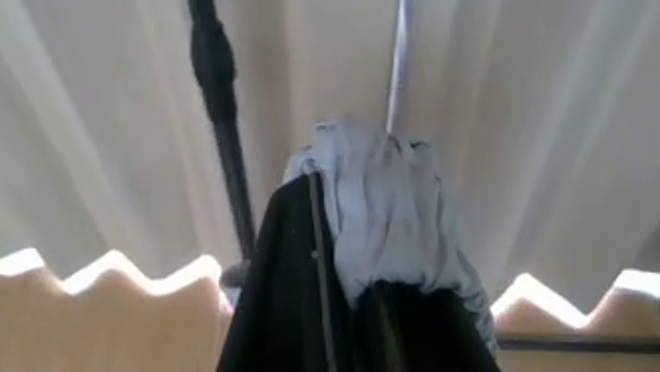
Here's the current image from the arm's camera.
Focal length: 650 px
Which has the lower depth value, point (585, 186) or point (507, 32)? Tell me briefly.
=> Point (507, 32), by the look of it.
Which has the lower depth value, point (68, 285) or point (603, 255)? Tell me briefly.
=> Point (603, 255), by the look of it.
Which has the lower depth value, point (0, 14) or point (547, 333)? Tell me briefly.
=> Point (0, 14), by the look of it.
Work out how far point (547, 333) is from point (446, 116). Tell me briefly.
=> Straight line: 58.6 cm.
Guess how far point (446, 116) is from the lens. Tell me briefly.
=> Around 87.5 cm.
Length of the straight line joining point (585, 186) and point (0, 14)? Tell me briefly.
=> Approximately 82.1 cm.
